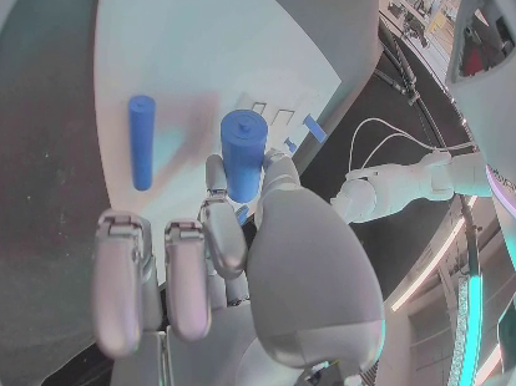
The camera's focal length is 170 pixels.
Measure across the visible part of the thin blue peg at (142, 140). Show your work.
Physical size ≈ 4.9 cm
Edges: (142, 95), (142, 191)
Size in pixels = 191 − 95 = 96 px
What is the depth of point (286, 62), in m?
0.138
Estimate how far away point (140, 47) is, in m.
0.054
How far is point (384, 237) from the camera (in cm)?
81.1
